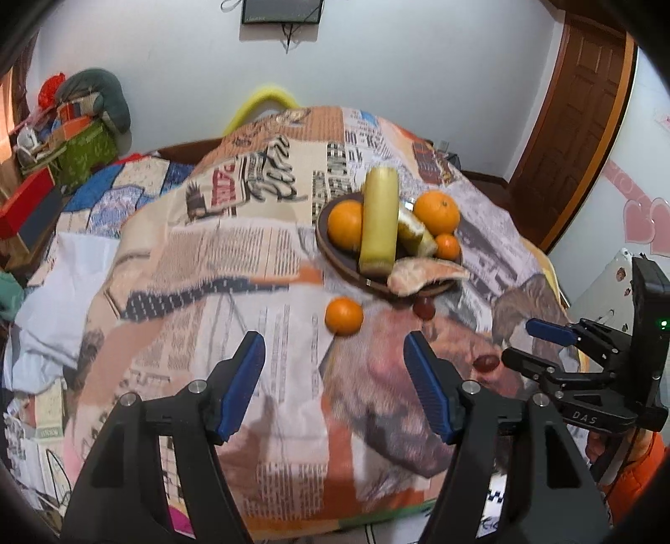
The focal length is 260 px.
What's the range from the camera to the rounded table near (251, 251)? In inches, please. Roughly 11.0 inches.
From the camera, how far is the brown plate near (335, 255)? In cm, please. Roughly 28.7 centimetres.
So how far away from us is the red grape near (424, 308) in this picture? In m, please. Roughly 0.251 metres.
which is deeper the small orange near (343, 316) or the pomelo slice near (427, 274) The pomelo slice.
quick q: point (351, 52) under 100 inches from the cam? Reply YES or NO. YES.
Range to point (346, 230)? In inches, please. Roughly 11.0 inches.
